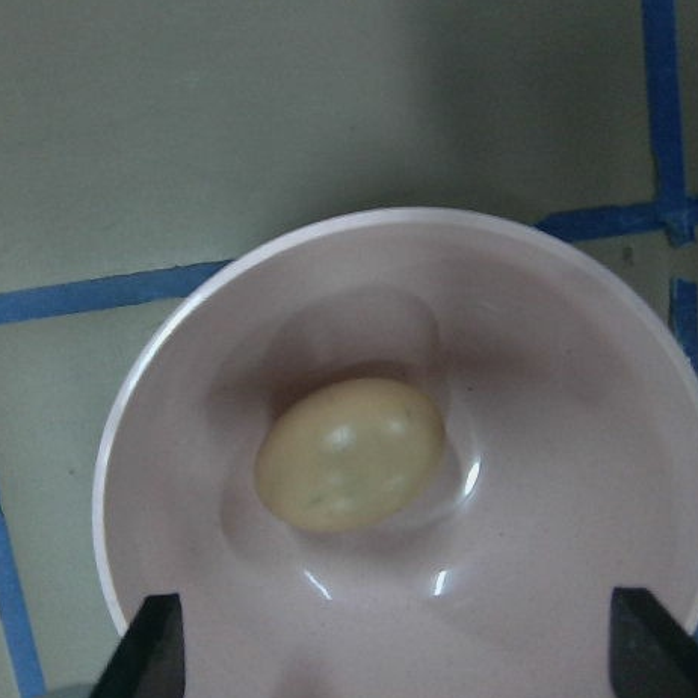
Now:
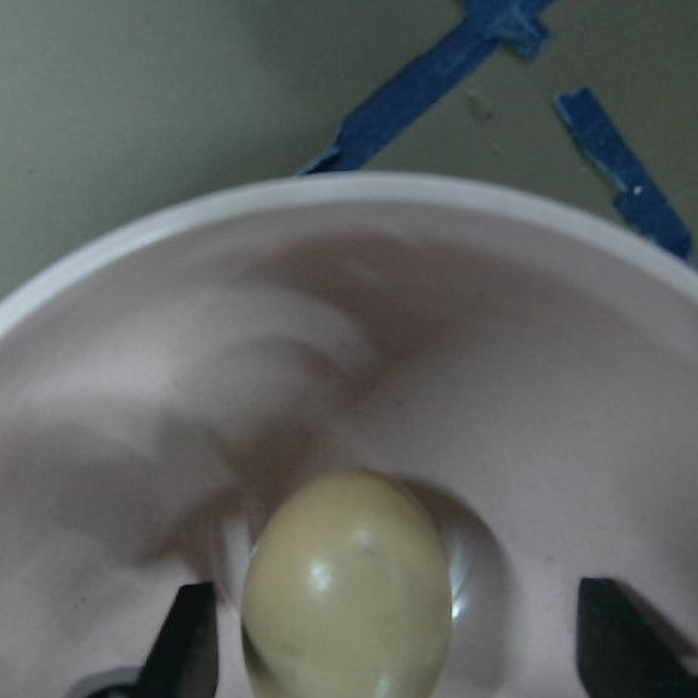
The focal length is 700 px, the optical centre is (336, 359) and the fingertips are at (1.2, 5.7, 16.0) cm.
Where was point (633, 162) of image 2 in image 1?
[695, 342]
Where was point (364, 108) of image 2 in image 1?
[565, 215]
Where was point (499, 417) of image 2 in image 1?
[524, 430]
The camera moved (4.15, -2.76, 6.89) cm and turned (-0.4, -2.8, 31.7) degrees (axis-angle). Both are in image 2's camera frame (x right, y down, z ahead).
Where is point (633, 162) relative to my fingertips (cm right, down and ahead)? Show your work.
Match in image 1: (695, 342)
Lens distortion: small
Without the rotation = (695, 342) rotated by (0.4, 2.8, -31.7) degrees = (672, 136)
Shift in x = 672 − 633 = 39 px
Pixels from centre = 672 − 336 = 336 px
Depth = (focal length × move right − pixels from centre × move ahead) ÷ shift = (700 × 4.15 − 336 × 6.89) ÷ 39 = (2905 − 2315.04) ÷ 39 = 589.96 ÷ 39 = 15.1 cm
Right of the camera = (x − centre x) × depth ÷ focal length = (633 − 336) × 15.1 ÷ 700 = 6.4 cm
Down from the camera = (y − centre y) × depth ÷ focal length = (162 − 359) × 15.1 ÷ 700 = -4.2 cm
From the fingertips = (right, down, depth) − fingertips = (6.4, -4.2, 15.1) − (1.2, 5.7, 16.0) = (5.2, -9.9, -0.9) cm
Is that point where the fingertips would close? no
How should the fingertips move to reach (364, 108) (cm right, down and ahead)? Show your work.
Match in image 1: (565, 215)
Lens distortion: small
Without the rotation = (565, 215) rotated by (0.4, 2.8, -31.7) degrees = (488, 98)
Shift in x = 488 − 364 = 124 px
Pixels from centre = 488 − 336 = 152 px
Depth = (focal length × move right − pixels from centre × move ahead) ÷ shift = (700 × 4.15 − 152 × 6.89) ÷ 124 = (2905 − 1047.28) ÷ 124 = 1857.72 ÷ 124 = 15.0 cm
Right of the camera = (x − centre x) × depth ÷ focal length = (364 − 336) × 15.0 ÷ 700 = 0.6 cm
Down from the camera = (y − centre y) × depth ÷ focal length = (108 − 359) × 15.0 ÷ 700 = -5.4 cm
From the fingertips = (right, down, depth) − fingertips = (0.6, -5.4, 15.0) − (1.2, 5.7, 16.0) = (-0.6, -11.1, -1.0) cm
Is that point where the fingertips would close? no
